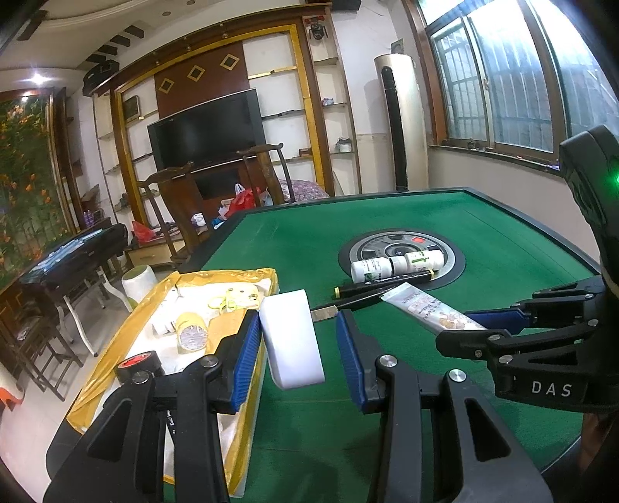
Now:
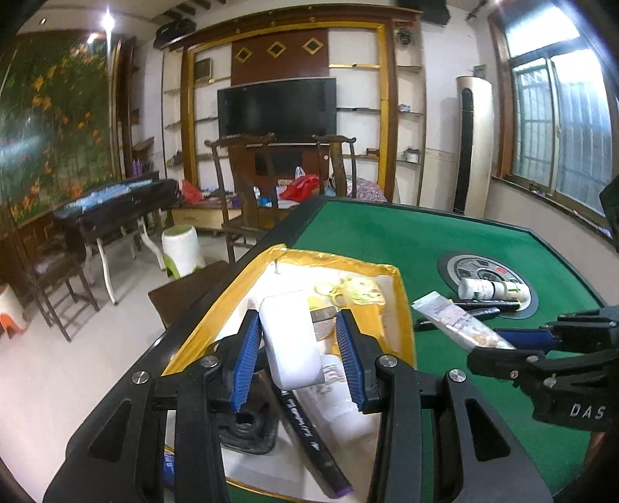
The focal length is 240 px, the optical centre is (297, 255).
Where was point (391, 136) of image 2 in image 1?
[320, 132]
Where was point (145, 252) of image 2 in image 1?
[112, 299]
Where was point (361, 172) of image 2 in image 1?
[297, 174]
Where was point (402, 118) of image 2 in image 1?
[327, 111]
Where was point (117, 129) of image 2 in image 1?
[62, 184]
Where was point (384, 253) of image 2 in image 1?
[285, 254]
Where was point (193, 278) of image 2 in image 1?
hidden
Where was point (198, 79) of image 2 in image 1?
[128, 118]
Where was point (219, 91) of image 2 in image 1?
[149, 127]
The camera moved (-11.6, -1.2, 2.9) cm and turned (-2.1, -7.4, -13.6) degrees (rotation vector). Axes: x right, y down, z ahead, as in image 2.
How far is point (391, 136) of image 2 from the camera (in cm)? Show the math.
Match in image 1: (320, 132)
Lens distortion: too large to triangulate
Estimated depth ~ 174.3 cm
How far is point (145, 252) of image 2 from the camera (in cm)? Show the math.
Match in image 1: (112, 299)
Lens distortion: too large to triangulate
Estimated depth ~ 192.9 cm
